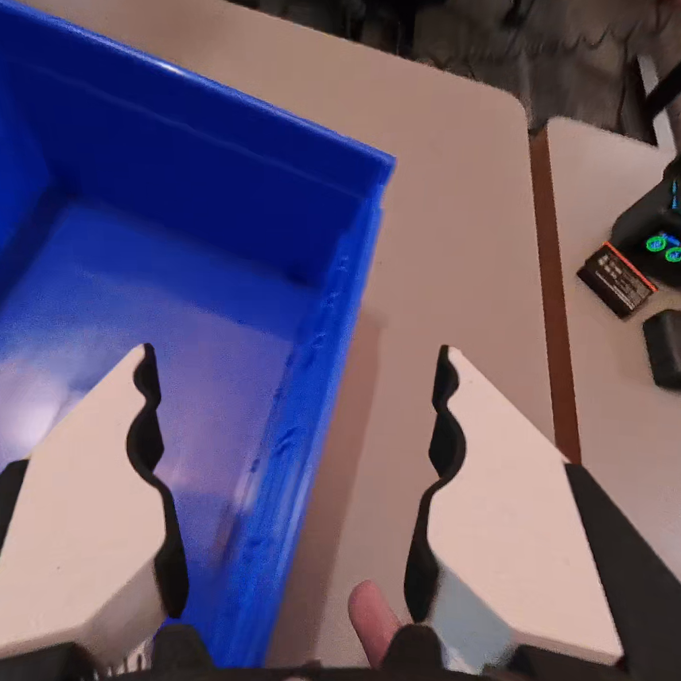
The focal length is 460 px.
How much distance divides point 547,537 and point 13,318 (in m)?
0.281

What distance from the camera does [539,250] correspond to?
43.2 cm

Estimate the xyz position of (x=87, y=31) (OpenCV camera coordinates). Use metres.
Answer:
(-0.118, -0.140, 0.217)

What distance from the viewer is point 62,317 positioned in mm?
254

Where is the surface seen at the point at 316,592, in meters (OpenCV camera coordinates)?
(-0.014, 0.134, 0.231)

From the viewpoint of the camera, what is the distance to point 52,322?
25.1cm

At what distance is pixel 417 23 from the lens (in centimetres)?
185.7

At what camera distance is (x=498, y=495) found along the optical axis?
0.265ft

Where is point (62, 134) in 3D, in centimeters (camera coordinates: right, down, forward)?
(-15.8, -11.3, 25.7)

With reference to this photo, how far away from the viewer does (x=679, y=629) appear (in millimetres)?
62

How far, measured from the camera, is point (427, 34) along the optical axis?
72.92 inches

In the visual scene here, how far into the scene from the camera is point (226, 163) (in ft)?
0.838

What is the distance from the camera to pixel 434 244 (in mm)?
371
